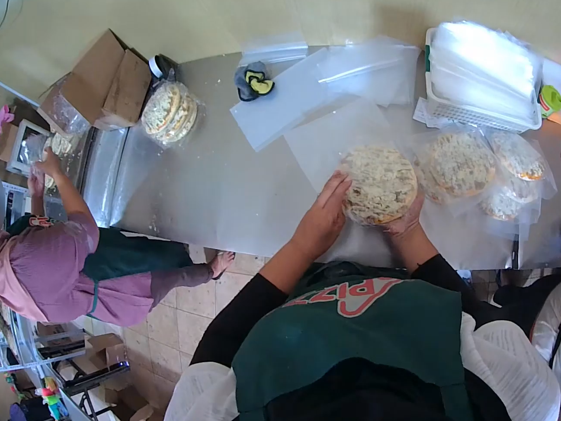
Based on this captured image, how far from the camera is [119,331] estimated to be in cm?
170.4

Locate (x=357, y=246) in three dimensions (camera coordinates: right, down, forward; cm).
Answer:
(18.8, 9.1, 63.7)

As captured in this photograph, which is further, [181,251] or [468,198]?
[181,251]

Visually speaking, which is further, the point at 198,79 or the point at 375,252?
the point at 198,79

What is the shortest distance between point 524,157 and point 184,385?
2.441 ft

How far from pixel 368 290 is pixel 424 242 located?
19.4 cm

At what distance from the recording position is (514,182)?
41.0 cm

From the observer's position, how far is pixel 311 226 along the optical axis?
0.408 meters

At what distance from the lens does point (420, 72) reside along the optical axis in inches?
22.27

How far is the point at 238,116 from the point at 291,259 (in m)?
0.449

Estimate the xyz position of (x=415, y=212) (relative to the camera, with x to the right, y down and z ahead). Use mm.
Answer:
(231, 6, 417)

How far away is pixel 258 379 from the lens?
8.08 inches

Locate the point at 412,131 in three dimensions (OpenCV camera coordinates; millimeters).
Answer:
(306, -187, 548)

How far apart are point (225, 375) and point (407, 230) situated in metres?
0.363

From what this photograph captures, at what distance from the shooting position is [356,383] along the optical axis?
0.160 metres

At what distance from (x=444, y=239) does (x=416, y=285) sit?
285 millimetres

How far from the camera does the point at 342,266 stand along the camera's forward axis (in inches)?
18.67

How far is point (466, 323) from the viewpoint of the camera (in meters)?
0.204

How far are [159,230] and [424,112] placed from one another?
77.9 cm

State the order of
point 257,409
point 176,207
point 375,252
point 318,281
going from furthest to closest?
point 176,207 > point 375,252 > point 318,281 > point 257,409

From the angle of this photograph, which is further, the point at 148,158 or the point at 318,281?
the point at 148,158

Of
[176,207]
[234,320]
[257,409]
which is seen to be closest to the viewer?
[257,409]

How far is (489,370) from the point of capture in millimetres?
139
